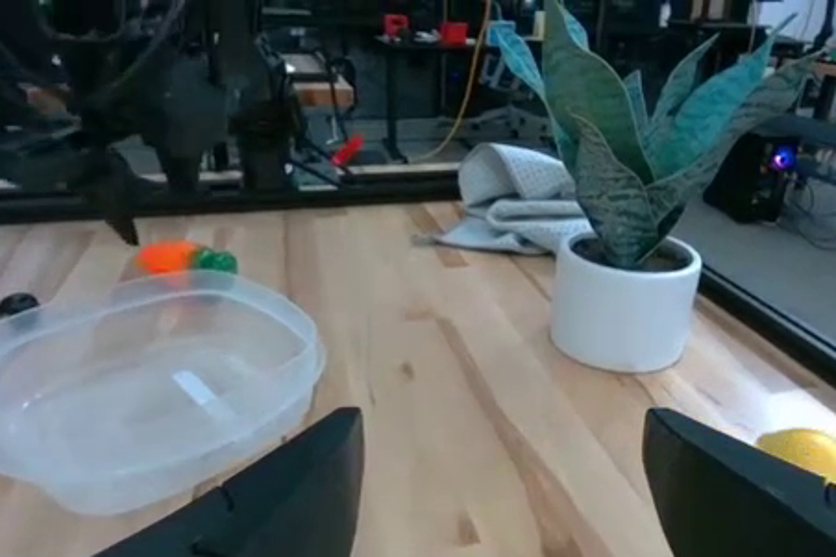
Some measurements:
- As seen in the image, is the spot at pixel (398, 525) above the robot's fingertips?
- No.
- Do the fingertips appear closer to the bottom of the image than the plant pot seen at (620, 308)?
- Yes.
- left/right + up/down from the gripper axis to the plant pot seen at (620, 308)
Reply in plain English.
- It's 92 millimetres to the right and 70 millimetres down in the gripper's frame.
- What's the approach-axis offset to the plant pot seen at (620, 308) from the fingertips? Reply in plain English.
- Estimated 280 millimetres.
